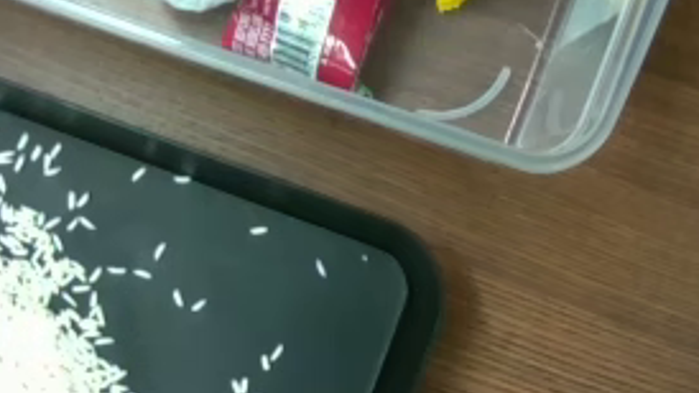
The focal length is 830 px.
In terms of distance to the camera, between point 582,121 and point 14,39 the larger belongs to point 14,39.
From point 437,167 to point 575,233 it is 57 millimeters.
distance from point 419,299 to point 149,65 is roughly 126 millimeters
